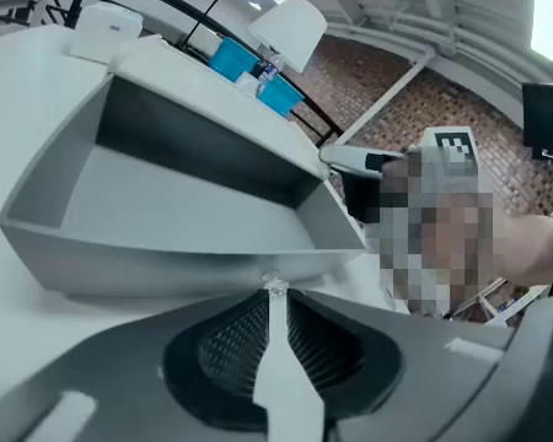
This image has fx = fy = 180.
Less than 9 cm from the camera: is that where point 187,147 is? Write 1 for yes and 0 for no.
0
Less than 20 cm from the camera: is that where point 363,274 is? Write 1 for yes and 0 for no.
0
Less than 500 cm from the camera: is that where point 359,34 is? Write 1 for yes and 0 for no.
1
